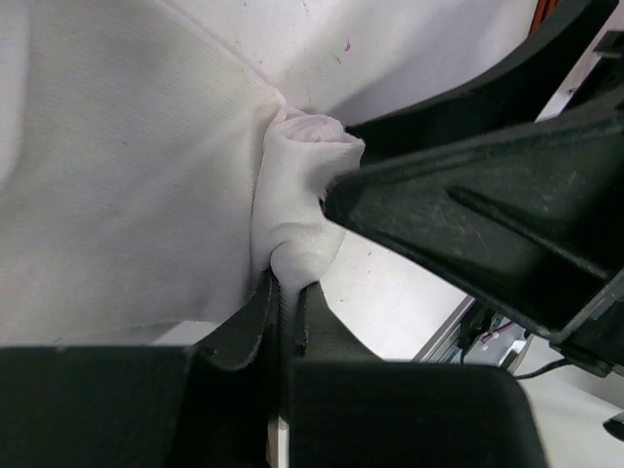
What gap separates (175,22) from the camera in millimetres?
98

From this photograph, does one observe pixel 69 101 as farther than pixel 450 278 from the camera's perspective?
No

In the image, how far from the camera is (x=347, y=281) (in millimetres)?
212

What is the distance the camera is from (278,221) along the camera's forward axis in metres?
0.131

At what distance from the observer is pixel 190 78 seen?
0.107 meters

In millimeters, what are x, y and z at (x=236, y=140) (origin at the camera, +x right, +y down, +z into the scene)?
(-24, -31, 126)

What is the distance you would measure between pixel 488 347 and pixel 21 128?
24.29 inches

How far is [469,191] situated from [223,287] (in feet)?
0.311

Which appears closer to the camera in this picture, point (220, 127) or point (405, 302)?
point (220, 127)

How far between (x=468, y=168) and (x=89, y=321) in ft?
0.385

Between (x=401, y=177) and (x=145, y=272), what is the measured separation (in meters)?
0.084

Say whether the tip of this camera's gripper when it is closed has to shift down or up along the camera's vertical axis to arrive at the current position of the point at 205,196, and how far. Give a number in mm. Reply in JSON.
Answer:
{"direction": "up", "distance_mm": 31}

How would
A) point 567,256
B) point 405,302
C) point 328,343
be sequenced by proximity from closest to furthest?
point 328,343 → point 567,256 → point 405,302

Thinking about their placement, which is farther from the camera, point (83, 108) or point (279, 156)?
point (279, 156)

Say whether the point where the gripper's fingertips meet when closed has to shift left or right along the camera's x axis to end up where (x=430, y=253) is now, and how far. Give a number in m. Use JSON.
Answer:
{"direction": "right", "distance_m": 0.041}

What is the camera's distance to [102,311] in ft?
0.381

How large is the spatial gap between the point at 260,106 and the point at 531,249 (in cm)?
9.5

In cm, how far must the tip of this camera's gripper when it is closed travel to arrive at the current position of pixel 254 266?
1.7

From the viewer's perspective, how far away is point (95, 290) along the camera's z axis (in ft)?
0.367

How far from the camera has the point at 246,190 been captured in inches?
5.38

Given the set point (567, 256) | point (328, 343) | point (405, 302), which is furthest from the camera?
point (405, 302)

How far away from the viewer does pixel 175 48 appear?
101 millimetres

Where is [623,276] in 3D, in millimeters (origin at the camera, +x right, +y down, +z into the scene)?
(84, 11, 101)

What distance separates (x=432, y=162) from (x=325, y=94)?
0.062 meters

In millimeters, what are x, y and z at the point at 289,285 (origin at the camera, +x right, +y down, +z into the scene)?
(-7, 16, 127)

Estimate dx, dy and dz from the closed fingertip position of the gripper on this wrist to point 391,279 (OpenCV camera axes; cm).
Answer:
(5.9, 1.0, 10.0)

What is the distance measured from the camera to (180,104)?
108 millimetres
